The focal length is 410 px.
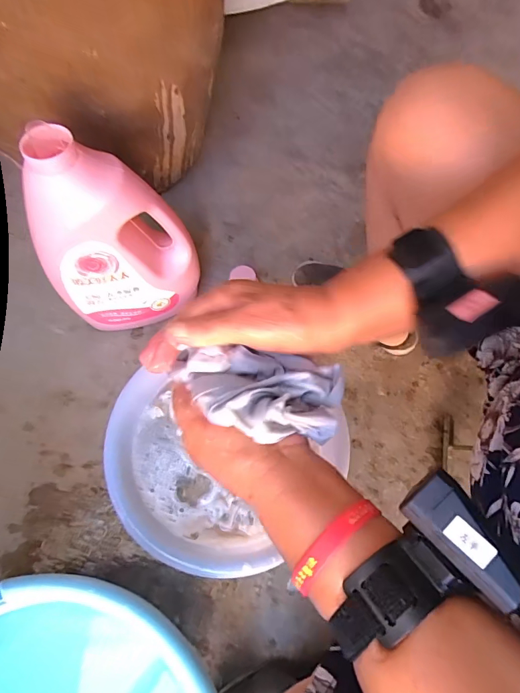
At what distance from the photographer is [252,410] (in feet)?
0.871

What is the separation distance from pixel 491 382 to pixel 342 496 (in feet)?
0.752

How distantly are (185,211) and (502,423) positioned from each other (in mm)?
709

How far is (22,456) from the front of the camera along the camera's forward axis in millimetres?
642

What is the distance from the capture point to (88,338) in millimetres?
730

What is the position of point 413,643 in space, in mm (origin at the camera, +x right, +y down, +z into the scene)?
(74, 143, 199)

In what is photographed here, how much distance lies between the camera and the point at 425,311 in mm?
265

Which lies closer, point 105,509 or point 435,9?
point 105,509

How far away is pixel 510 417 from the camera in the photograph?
29.3cm

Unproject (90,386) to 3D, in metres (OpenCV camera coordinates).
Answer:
(-0.289, 0.068, 0.701)

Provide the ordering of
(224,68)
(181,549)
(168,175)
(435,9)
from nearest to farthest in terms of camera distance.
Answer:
1. (181,549)
2. (168,175)
3. (224,68)
4. (435,9)

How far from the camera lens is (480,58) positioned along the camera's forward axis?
3.500ft

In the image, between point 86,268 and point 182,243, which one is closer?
point 86,268

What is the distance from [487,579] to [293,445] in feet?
0.425

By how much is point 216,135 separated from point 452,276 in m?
0.815

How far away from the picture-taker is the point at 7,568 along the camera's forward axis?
0.582 metres

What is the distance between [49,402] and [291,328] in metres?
0.555

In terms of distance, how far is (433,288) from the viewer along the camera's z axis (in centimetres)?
27.9

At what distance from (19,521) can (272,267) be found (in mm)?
594

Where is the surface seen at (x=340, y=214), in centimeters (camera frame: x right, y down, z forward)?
(16.7, -27.5, 85.9)

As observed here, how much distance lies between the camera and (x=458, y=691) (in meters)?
0.183

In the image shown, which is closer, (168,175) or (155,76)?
(155,76)

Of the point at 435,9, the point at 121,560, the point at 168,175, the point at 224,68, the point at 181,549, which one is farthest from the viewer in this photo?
the point at 435,9
